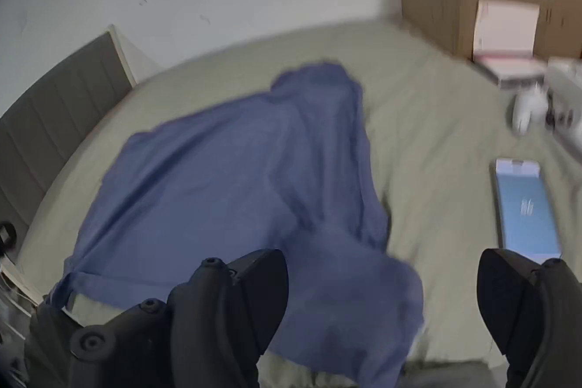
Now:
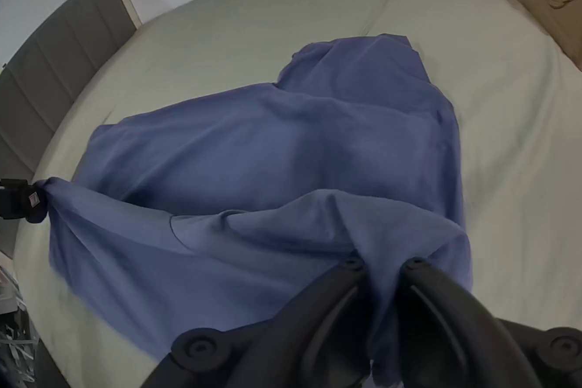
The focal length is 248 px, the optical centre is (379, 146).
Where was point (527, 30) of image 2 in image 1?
[418, 45]
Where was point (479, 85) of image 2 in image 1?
[377, 74]
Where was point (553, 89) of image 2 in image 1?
[426, 68]
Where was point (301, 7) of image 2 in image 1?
[274, 56]
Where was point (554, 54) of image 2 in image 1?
[434, 53]
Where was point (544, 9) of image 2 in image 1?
[432, 30]
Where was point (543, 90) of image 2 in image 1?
[418, 69]
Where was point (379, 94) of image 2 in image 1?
[322, 80]
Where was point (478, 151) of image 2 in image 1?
[373, 95]
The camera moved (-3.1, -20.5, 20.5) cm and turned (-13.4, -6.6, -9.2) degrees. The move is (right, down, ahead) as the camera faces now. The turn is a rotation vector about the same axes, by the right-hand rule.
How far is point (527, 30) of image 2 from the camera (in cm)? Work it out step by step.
Match in image 1: (418, 45)
Lens distortion: too large to triangulate
Depth: about 38.7 cm
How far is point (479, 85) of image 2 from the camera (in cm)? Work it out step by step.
Match in image 1: (377, 74)
Lens distortion: too large to triangulate
Depth: about 28.5 cm
